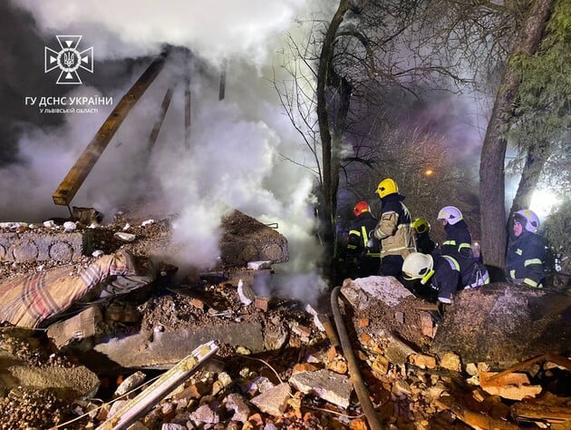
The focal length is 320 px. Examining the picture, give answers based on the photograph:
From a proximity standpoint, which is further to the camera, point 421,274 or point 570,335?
point 421,274

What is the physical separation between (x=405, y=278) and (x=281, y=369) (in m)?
3.02

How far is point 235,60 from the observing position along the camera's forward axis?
27.4 feet

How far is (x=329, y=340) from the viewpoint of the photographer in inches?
148

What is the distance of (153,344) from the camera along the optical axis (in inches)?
129

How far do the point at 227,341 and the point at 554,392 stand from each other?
309 centimetres

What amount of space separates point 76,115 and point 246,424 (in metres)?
7.12

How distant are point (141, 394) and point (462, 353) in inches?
124

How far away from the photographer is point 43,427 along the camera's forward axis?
2355 millimetres

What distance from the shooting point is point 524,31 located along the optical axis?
207 inches

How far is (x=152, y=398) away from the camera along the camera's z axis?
87.2 inches

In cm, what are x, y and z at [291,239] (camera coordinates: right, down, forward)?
(14, 56, 761)

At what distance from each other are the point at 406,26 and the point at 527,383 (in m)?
6.48

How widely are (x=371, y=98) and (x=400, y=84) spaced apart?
805 mm

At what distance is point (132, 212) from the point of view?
596 centimetres

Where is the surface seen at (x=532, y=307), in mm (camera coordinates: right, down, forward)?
(3000, 1128, 3936)

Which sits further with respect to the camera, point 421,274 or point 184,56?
point 184,56

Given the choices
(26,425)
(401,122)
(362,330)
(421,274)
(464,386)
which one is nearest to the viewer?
(26,425)

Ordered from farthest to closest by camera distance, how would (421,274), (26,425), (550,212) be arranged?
1. (550,212)
2. (421,274)
3. (26,425)

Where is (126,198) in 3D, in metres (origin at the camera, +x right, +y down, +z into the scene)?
(-3.20, -0.34, 6.52)

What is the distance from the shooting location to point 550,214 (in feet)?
22.8

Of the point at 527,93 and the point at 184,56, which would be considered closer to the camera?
the point at 527,93

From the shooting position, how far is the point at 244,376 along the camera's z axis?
3.12 m
